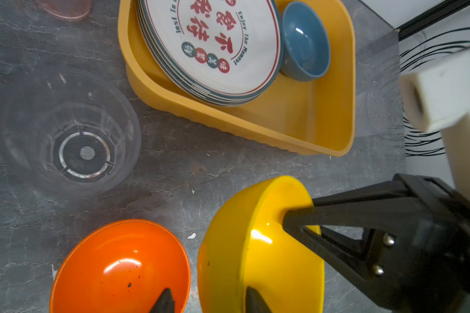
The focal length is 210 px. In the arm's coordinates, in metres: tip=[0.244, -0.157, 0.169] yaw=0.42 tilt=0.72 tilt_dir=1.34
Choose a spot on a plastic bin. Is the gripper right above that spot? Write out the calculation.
Plastic bin: at (299, 118)
Where the gripper would land: (208, 298)
Gap right in the picture ≈ 0.269 m
Gap up in the picture ≈ 0.176 m
Picture right, in the arm's axes = (cos(yaw), sin(yaw)) = (cos(0.42), sin(0.42)) = (0.913, 0.408)
Picture up, in the arm's axes = (-sin(yaw), cos(yaw)) = (-0.408, 0.913)
Move = gap right × picture right + gap up × picture up = 0.269 × (0.913, 0.408) + 0.176 × (-0.408, 0.913) = (0.174, 0.270) m
Goal = tip + move = (0.244, -0.157) + (0.174, 0.270) = (0.418, 0.113) m
Distance to move = √(0.174² + 0.270²) = 0.321 m
Lined up (within 0.02 m)? 0.321 ≥ 0.02, so no
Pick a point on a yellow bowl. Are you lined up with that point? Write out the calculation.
Yellow bowl: at (291, 282)
Where the gripper would land: (208, 298)
Gap right in the picture ≈ 0.090 m
Gap up in the picture ≈ -0.019 m, ignoring height (the point only appears above the landing spot because of the viewpoint)
Picture right, in the arm's axes = (cos(yaw), sin(yaw)) = (cos(0.42), sin(0.42)) = (0.913, 0.408)
Picture up, in the arm's axes = (-sin(yaw), cos(yaw)) = (-0.408, 0.913)
Move = gap right × picture right + gap up × picture up = 0.090 × (0.913, 0.408) + (-0.019) × (-0.408, 0.913) = (0.090, 0.019) m
Goal = tip + move = (0.244, -0.157) + (0.090, 0.019) = (0.334, -0.138) m
Distance to move = √(0.090² + 0.019²) = 0.092 m
Lined up (within 0.02 m)? 0.092 ≥ 0.02, so no
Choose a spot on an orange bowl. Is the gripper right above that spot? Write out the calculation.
Orange bowl: at (128, 261)
Where the gripper would land: (208, 298)
Gap right in the picture ≈ -0.013 m
Gap up in the picture ≈ -0.022 m, ignoring height (the point only appears above the landing spot because of the viewpoint)
Picture right, in the arm's axes = (cos(yaw), sin(yaw)) = (cos(0.42), sin(0.42)) = (0.913, 0.408)
Picture up, in the arm's axes = (-sin(yaw), cos(yaw)) = (-0.408, 0.913)
Move = gap right × picture right + gap up × picture up = -0.013 × (0.913, 0.408) + (-0.022) × (-0.408, 0.913) = (-0.003, -0.025) m
Goal = tip + move = (0.244, -0.157) + (-0.003, -0.025) = (0.241, -0.182) m
Distance to move = √((-0.003)² + (-0.025)²) = 0.025 m
Lined up (within 0.02 m)? 0.025 ≥ 0.02, so no
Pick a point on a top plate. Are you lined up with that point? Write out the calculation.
Top plate: at (217, 33)
Where the gripper would land: (208, 298)
Gap right in the picture ≈ 0.084 m
Gap up in the picture ≈ 0.245 m
Picture right, in the arm's axes = (cos(yaw), sin(yaw)) = (cos(0.42), sin(0.42)) = (0.913, 0.408)
Picture up, in the arm's axes = (-sin(yaw), cos(yaw)) = (-0.408, 0.913)
Move = gap right × picture right + gap up × picture up = 0.084 × (0.913, 0.408) + 0.245 × (-0.408, 0.913) = (-0.023, 0.258) m
Goal = tip + move = (0.244, -0.157) + (-0.023, 0.258) = (0.221, 0.101) m
Distance to move = √((-0.023)² + 0.258²) = 0.259 m
Lined up (within 0.02 m)? 0.259 ≥ 0.02, so no
